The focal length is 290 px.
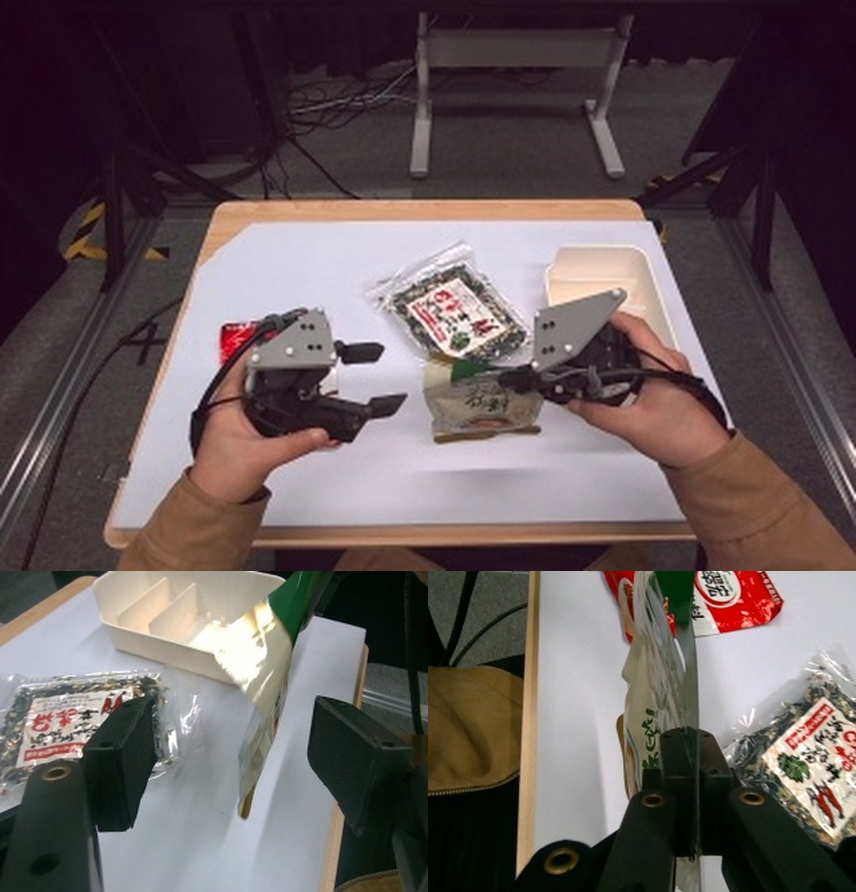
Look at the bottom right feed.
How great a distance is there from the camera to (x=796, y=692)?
31.5 centimetres

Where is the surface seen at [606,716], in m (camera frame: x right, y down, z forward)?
(-0.035, -0.015, 0.292)

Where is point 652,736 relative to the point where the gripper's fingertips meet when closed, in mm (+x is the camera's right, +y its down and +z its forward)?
(-10, -4, 36)

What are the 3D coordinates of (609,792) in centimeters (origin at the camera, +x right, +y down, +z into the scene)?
(-2.9, 5.5, 26.4)

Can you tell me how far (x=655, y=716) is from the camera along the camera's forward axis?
0.135m

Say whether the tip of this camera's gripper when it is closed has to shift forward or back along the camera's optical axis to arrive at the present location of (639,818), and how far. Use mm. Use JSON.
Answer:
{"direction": "back", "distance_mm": 48}

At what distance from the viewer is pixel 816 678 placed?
1.075 ft

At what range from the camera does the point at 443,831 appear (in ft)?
0.877

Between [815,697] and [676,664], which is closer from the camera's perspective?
[676,664]

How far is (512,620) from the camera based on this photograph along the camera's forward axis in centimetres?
110.0

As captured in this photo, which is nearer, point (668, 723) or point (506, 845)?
point (668, 723)

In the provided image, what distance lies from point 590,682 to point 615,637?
0.213ft

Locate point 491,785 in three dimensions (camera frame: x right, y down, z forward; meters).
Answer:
(-0.151, 0.055, 0.301)

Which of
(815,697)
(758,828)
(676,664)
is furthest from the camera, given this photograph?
(815,697)

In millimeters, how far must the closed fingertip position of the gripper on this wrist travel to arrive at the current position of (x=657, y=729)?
29

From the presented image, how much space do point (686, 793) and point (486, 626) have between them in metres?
1.223

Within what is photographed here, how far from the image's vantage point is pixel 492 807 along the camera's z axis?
295 mm

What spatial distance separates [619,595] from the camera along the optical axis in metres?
0.333

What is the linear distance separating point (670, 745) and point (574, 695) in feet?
0.720

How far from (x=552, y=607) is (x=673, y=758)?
30.7cm

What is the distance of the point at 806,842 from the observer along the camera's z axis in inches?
2.10

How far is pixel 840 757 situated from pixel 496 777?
14.00 inches

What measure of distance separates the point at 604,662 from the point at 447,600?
1.112m

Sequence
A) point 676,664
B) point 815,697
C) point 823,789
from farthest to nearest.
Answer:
point 815,697
point 823,789
point 676,664

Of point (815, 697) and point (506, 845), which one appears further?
point (815, 697)

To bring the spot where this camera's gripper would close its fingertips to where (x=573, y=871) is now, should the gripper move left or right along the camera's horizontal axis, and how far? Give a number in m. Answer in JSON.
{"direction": "left", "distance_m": 0.028}

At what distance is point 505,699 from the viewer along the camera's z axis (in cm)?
36.5
